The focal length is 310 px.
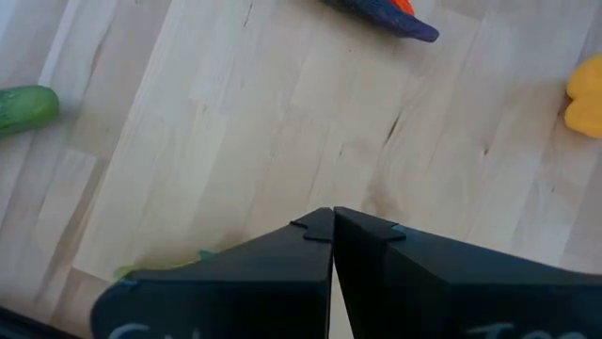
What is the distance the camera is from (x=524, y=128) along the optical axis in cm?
28.0

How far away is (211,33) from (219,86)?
0.170ft

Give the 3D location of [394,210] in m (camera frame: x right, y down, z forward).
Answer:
(0.084, 0.035, 0.281)

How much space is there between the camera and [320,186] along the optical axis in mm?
283

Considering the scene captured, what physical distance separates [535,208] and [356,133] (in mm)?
179

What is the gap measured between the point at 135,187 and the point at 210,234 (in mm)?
84

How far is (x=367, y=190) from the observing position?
11.10 inches

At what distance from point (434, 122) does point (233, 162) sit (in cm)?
19.0

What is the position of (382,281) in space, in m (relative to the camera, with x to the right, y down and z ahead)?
(0.017, 0.023, 0.065)

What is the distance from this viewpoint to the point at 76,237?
28.7 centimetres

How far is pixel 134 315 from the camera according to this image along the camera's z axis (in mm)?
39

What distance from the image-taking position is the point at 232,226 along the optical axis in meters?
0.28

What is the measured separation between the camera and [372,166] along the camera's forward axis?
0.28 meters

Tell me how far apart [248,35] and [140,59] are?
0.350ft

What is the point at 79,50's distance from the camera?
11.47 inches

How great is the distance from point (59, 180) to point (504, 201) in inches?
16.53

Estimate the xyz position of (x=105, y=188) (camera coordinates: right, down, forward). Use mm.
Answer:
(-188, 15, 287)

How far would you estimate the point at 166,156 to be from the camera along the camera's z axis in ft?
0.94
